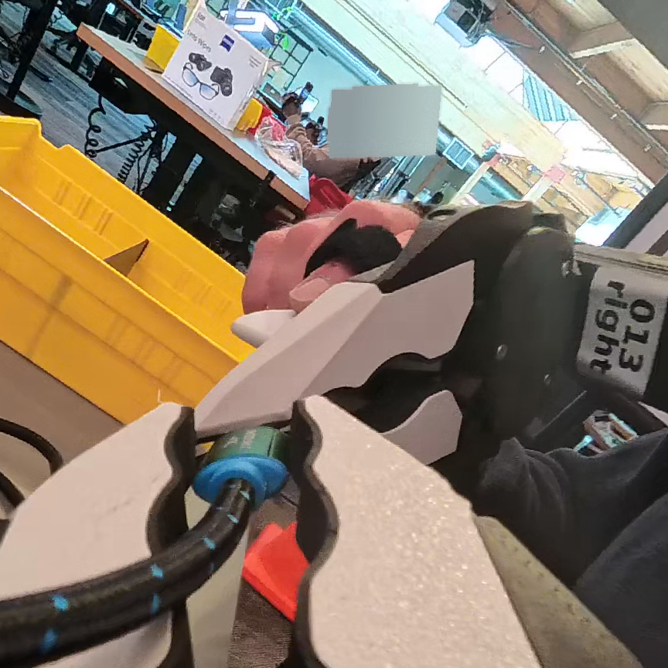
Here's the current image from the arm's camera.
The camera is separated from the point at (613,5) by 431.6 cm.
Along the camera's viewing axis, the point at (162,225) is 61.3 cm out.
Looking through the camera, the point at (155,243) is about 61.5 cm away.
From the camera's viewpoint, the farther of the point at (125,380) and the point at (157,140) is the point at (157,140).
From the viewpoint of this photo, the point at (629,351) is 22.7 cm away.
